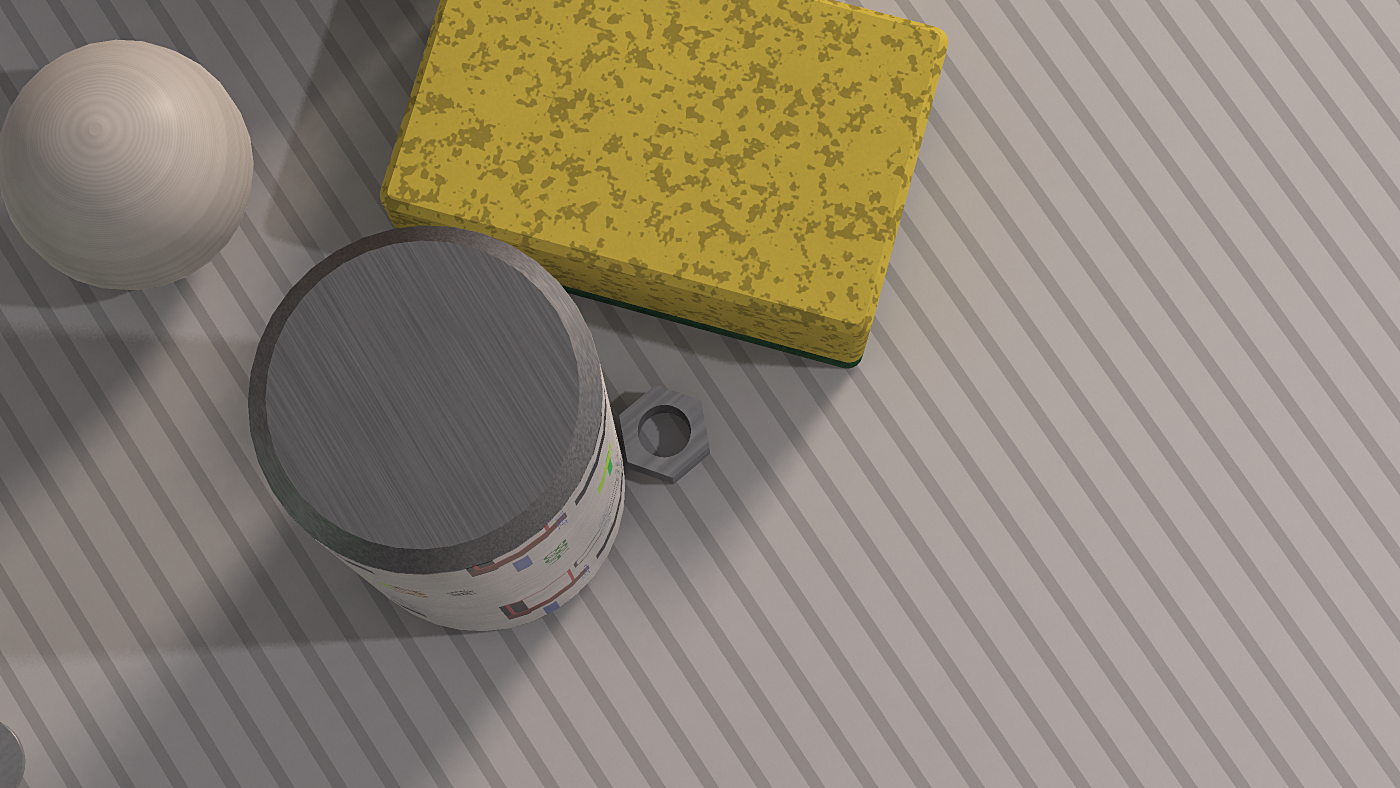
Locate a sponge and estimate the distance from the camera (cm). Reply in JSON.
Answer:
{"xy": [678, 154], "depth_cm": 54.1}

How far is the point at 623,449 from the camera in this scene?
569 mm

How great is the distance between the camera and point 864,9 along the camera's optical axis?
549 mm

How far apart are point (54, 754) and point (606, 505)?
14.9 centimetres

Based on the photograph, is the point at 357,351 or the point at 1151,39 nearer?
the point at 357,351

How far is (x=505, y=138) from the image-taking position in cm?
54.2

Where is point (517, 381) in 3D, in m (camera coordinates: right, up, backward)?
(-0.034, 0.002, -0.448)

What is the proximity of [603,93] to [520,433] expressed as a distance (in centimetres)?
12.4

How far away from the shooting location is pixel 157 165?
52.8 cm

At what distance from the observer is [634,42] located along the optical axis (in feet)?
1.791

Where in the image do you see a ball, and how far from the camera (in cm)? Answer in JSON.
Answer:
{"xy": [125, 165], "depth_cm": 52.6}

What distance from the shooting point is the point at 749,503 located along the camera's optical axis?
1.858ft

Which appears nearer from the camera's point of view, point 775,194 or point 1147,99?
point 775,194

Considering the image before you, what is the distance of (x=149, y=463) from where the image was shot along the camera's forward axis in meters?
0.569

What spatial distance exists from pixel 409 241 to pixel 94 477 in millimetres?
153

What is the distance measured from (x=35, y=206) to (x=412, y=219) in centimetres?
8.2

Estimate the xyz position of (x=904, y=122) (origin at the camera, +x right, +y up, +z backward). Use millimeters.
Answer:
(46, 61, -542)

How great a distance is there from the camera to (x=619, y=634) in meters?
0.561

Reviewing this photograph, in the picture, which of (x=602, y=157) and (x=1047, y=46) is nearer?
(x=602, y=157)
